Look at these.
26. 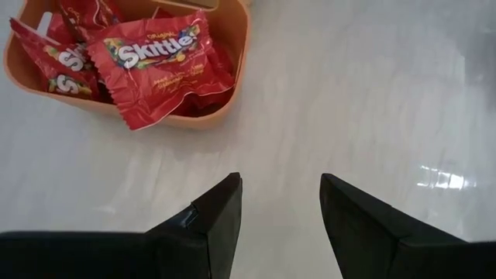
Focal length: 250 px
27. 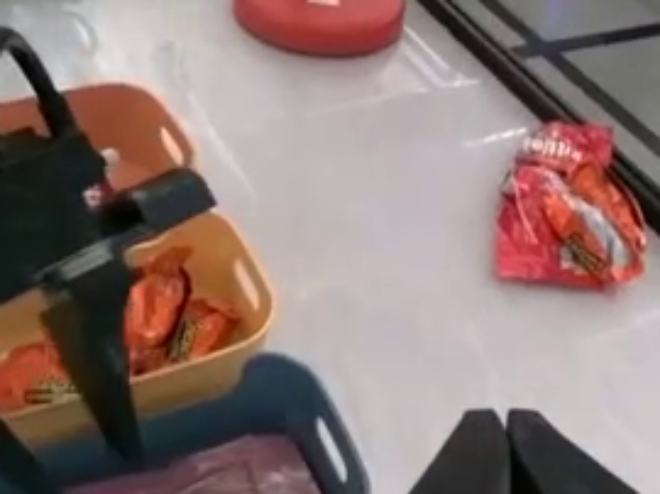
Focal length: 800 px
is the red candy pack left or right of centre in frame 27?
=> Right
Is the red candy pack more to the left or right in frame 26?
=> Left
